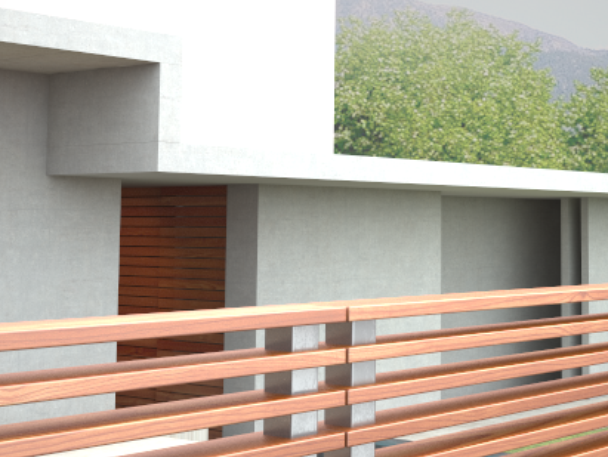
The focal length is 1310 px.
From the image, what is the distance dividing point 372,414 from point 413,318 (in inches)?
526

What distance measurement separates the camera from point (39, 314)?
39.7 ft

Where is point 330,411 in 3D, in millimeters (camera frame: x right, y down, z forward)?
(60, 391, 2868)

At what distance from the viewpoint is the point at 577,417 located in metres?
3.53

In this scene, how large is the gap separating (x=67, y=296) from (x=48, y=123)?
5.22ft

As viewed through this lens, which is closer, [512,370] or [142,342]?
[512,370]

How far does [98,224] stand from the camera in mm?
12558

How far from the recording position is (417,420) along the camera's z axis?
2.94m

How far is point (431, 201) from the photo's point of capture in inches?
646

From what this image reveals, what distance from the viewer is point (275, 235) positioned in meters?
14.3

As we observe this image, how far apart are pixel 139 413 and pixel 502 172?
42.0 ft

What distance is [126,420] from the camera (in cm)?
236

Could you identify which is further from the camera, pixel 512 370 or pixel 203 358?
pixel 512 370

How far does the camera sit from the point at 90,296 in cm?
1251

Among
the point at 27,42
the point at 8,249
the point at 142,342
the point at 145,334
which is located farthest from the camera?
the point at 142,342

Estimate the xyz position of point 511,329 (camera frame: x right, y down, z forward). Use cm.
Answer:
(52, 25, 326)

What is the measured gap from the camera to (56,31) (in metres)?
10.3

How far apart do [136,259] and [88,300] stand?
11.3 feet

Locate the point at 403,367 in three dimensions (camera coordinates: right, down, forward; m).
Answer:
(1.21, 1.67, 16.01)

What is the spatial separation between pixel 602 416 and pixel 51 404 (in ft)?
30.3

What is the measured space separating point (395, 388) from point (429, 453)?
8.6 inches

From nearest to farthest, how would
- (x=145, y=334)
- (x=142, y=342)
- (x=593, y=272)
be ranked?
(x=145, y=334) → (x=142, y=342) → (x=593, y=272)
